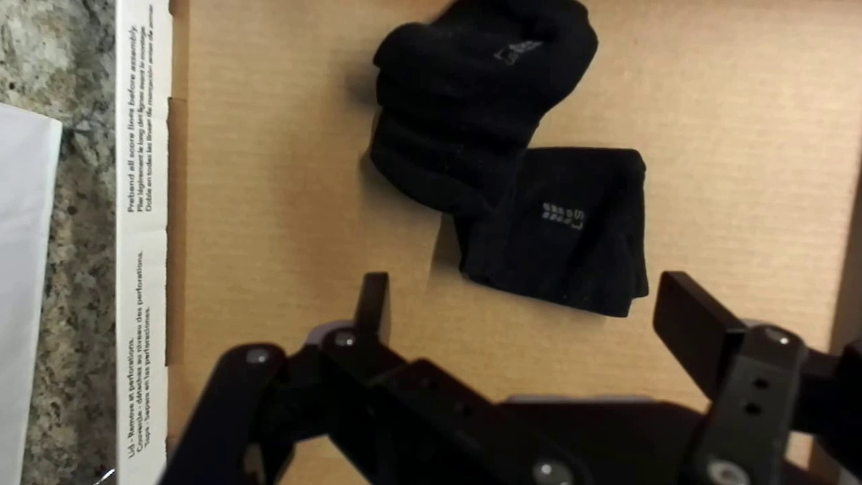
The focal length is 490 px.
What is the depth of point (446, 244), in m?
0.278
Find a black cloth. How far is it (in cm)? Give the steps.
Location: (552, 250)
Edge pixels: (457, 232), (643, 232)
Size in pixels = 643 - 457 = 186 px
Physical size ≈ 9.9 cm
Depth = focal length × physical size / size in pixels = 490 × 9.9 / 186 = 26.1 cm
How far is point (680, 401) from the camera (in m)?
0.286
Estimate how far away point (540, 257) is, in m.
0.268
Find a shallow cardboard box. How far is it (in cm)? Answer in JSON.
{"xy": [719, 88], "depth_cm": 26.1}
